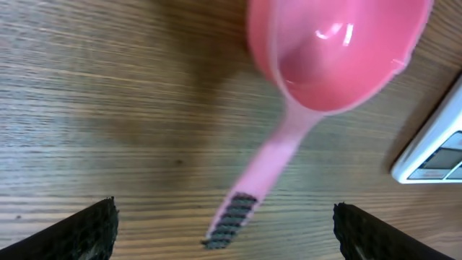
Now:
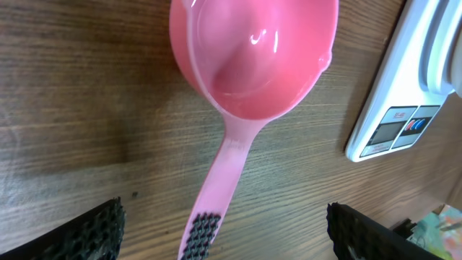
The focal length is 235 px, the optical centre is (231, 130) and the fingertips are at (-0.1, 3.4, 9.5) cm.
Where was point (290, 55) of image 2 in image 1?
[362, 53]
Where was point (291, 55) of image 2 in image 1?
[363, 53]
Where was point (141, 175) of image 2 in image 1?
[189, 145]
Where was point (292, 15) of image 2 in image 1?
[372, 12]
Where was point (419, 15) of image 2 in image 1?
out of view
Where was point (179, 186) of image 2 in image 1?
[221, 165]
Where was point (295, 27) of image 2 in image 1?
[372, 25]
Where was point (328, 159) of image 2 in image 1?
[370, 174]
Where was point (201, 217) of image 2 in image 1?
[240, 196]
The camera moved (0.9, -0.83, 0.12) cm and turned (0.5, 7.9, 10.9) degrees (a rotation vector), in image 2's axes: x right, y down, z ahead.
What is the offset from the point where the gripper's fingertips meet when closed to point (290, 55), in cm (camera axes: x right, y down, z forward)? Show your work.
In image 1: (362, 53)
Lens distortion: small
Without the rotation = (362, 53) rotated by (-0.5, -7.9, -10.9) degrees = (307, 41)
Shift in x = 307 - 290 = 17 px
Pixels from centre = 307 - 231 = 76 px
Depth = (focal length × move right - pixels from centre × move ahead) / shift = (235 × 0.9 - 76 × 0.12) / 17 = (211.5 - 9.12) / 17 = 202.38 / 17 = 11.9 cm
Right of the camera = (x - centre x) × depth / focal length = (290 - 231) × 11.9 / 235 = 3.0 cm
Down from the camera = (y - centre y) × depth / focal length = (55 - 130) × 11.9 / 235 = -3.8 cm
Offset = (right, down, depth) - fingertips = (3.0, -3.8, 11.9) - (-0.1, 3.4, 9.5) = (3.1, -7.2, 2.4) cm
Between the fingers? no
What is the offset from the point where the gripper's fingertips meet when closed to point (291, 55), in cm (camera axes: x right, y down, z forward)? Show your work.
In image 1: (363, 53)
Lens distortion: small
Without the rotation = (363, 53) rotated by (-0.5, -7.9, -10.9) degrees = (308, 41)
Shift in x = 308 - 291 = 17 px
Pixels from centre = 308 - 231 = 77 px
Depth = (focal length × move right - pixels from centre × move ahead) / shift = (235 × 0.9 - 77 × 0.12) / 17 = (211.5 - 9.24) / 17 = 202.26 / 17 = 11.9 cm
Right of the camera = (x - centre x) × depth / focal length = (291 - 231) × 11.9 / 235 = 3.0 cm
Down from the camera = (y - centre y) × depth / focal length = (55 - 130) × 11.9 / 235 = -3.8 cm
Offset = (right, down, depth) - fingertips = (3.0, -3.8, 11.9) - (-0.1, 3.4, 9.5) = (3.1, -7.2, 2.4) cm
Between the fingers? no
